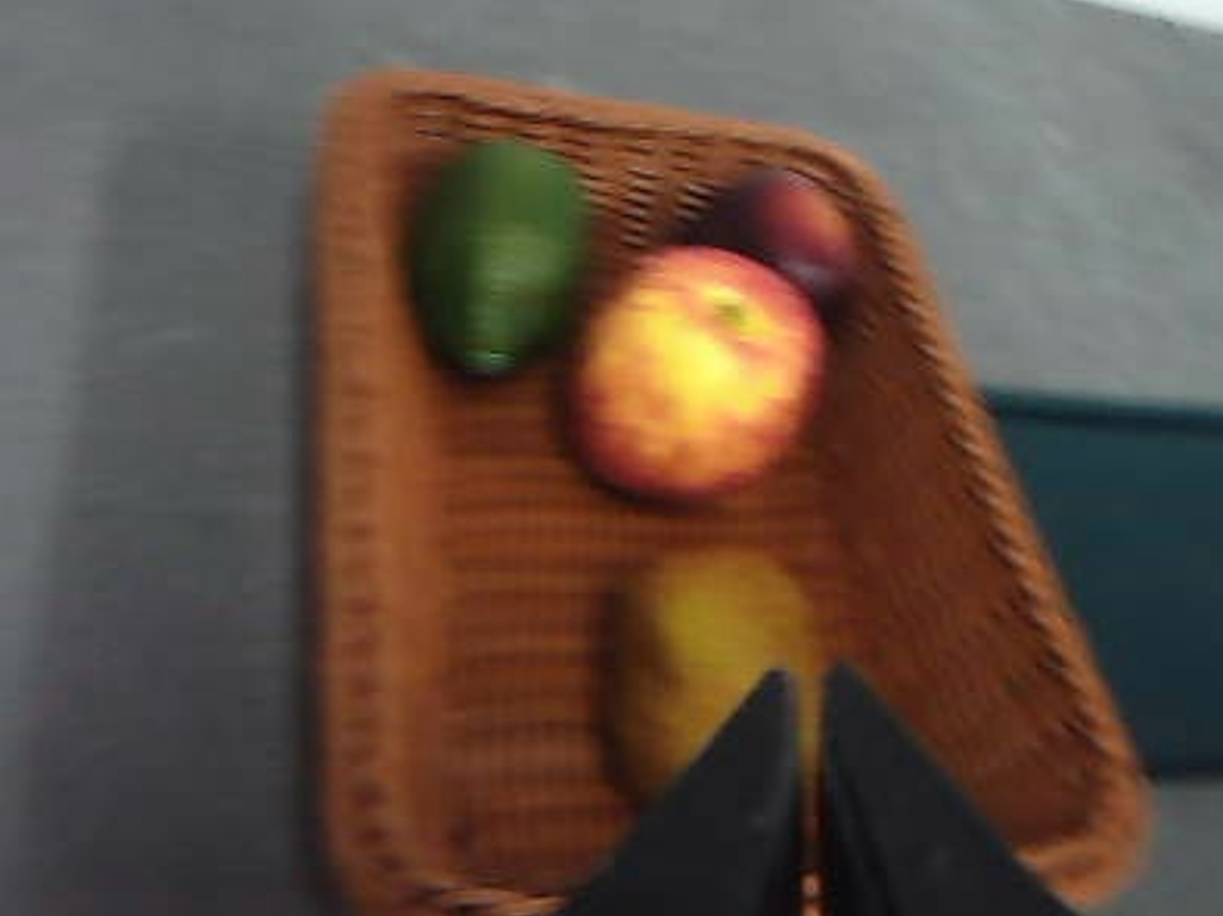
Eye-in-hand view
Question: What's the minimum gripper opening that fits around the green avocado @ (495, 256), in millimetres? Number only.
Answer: 53

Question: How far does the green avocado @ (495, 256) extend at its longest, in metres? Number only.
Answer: 0.075

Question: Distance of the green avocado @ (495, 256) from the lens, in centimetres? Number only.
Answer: 41.0

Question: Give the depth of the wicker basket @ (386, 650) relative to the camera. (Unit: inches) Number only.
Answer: 12.1

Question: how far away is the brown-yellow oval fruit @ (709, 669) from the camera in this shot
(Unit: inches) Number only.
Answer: 13.4

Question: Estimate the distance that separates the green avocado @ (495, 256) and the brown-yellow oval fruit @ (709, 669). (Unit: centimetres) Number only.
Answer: 14.3

